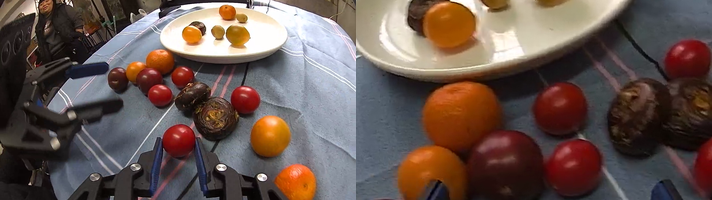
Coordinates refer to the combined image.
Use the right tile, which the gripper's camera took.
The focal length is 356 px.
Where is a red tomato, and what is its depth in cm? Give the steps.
Position in the image: (573, 168)
Edges: (570, 139), (577, 197)
Apparent size = √((577 − 570)² + (197 − 139)²) = 58 px
Real size ≈ 2.9 cm
Distance from the camera = focal length × real size ÷ apparent size = 356 × 2.9 ÷ 58 = 17.8 cm
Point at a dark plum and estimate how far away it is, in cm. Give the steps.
Position in the image: (506, 159)
Edges: (468, 175), (544, 164)
Apparent size = √((544 − 468)² + (175 − 164)²) = 77 px
Real size ≈ 3.8 cm
Distance from the camera = focal length × real size ÷ apparent size = 356 × 3.8 ÷ 77 = 17.6 cm
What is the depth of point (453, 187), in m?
0.17
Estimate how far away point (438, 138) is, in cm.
18.4
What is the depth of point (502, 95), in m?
0.23
